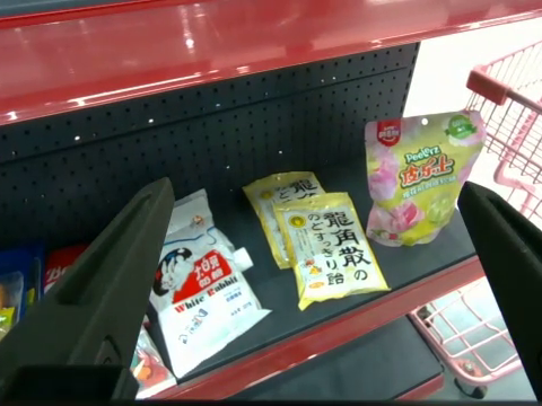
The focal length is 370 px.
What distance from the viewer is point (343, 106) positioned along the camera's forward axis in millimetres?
653

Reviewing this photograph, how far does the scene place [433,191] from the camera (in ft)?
1.743

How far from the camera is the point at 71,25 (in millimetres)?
162

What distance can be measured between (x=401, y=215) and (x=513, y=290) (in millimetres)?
461

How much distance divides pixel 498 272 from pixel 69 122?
0.535 m

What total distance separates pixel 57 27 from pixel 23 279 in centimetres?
47.7

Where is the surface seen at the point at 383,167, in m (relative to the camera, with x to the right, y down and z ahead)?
(0.155, -0.048, 0.501)

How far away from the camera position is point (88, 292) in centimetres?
8.6

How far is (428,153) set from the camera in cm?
50.1

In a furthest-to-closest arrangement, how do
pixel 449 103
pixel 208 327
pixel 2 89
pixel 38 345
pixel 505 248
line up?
pixel 449 103 → pixel 208 327 → pixel 2 89 → pixel 505 248 → pixel 38 345

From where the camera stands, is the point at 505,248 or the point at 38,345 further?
the point at 505,248

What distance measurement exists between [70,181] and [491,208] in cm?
56.9

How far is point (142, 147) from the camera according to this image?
563mm

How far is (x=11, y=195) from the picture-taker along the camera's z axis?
534mm

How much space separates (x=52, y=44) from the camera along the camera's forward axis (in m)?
0.162

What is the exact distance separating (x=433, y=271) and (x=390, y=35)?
438 mm

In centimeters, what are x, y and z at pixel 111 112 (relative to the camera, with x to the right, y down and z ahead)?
(-21.5, -12.3, 51.7)

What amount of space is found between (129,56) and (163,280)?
0.377m

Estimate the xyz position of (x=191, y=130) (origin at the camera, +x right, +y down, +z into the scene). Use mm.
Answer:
(-119, -111, 576)

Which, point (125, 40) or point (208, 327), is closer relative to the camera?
point (125, 40)

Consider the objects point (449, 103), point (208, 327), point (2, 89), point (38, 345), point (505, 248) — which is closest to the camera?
point (38, 345)

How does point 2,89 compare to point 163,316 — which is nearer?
point 2,89

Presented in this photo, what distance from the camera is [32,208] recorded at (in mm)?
556
